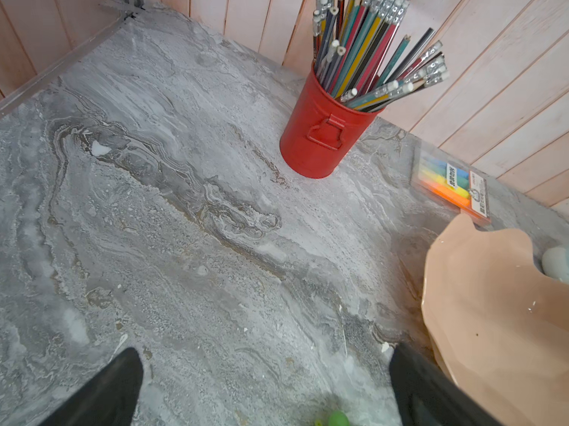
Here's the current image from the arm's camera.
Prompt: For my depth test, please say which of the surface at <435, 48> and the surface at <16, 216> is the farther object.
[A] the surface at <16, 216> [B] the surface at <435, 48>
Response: B

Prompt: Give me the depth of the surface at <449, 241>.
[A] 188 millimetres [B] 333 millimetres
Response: B

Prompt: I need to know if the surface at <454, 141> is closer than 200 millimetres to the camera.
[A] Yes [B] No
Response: B

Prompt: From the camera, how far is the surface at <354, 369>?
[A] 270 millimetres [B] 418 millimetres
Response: A

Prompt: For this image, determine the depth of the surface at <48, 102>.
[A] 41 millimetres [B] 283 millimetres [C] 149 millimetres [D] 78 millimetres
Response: B

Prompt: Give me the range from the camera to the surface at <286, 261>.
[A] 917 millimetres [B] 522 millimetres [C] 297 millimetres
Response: C

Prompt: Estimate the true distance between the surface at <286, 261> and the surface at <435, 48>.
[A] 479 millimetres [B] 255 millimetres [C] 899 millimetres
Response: B

